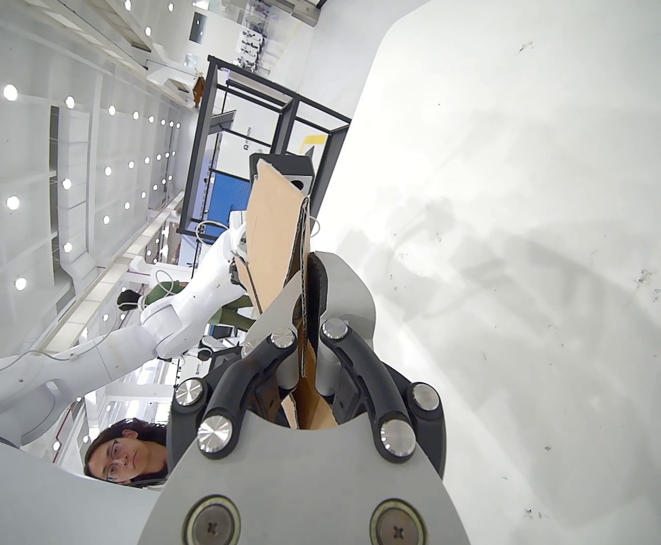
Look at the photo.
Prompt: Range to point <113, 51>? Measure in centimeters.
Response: about 348.3 cm

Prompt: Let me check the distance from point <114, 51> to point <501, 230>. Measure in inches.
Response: about 219.6 in

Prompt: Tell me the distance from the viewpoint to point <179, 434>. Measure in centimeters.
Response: about 6.3 cm

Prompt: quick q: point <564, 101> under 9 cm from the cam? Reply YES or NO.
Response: NO

